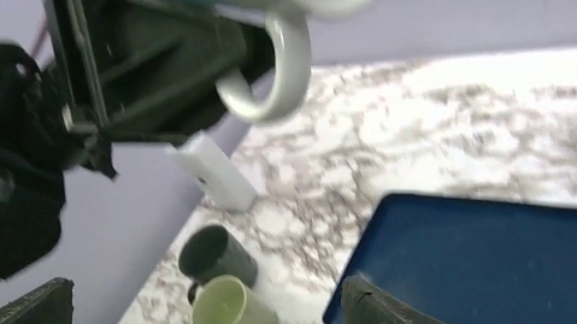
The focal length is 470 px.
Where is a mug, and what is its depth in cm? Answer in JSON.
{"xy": [212, 253], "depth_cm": 67.3}
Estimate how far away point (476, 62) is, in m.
0.711
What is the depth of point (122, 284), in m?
0.881
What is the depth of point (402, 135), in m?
0.711
